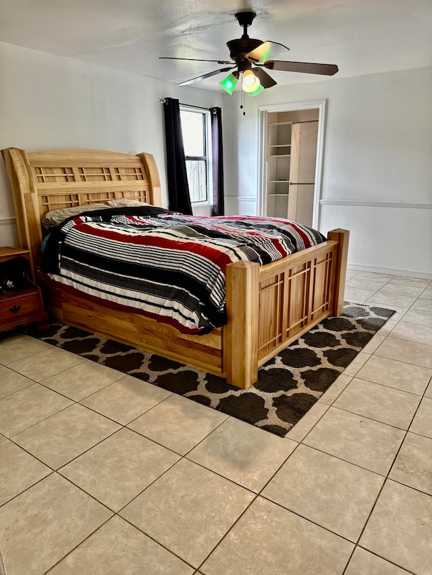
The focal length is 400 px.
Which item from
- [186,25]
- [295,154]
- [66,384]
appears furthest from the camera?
[295,154]

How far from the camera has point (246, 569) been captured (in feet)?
4.59

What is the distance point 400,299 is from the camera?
433cm

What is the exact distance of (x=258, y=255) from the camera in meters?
2.74

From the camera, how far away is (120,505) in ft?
5.52

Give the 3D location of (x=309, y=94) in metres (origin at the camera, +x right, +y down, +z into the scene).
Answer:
(1.27, -2.63, 5.46)

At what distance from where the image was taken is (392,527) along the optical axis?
5.10ft

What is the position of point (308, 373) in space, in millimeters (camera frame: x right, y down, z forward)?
(635, 591, 2740)

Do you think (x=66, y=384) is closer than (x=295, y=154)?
Yes

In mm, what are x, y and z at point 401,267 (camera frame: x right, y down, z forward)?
(2447, -267, 5293)

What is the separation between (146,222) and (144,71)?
2090mm

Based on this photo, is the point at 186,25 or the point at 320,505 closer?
the point at 320,505

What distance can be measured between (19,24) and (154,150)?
7.21 ft

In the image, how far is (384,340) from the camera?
10.7ft

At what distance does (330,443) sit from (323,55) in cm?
377

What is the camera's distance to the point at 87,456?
198cm

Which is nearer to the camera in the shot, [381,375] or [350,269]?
[381,375]

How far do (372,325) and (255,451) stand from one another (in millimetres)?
2033

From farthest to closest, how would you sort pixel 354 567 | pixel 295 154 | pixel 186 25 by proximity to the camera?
pixel 295 154
pixel 186 25
pixel 354 567

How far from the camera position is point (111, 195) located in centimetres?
443

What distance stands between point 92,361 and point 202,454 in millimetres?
1337

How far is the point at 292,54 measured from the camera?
157 inches

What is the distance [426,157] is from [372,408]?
375cm
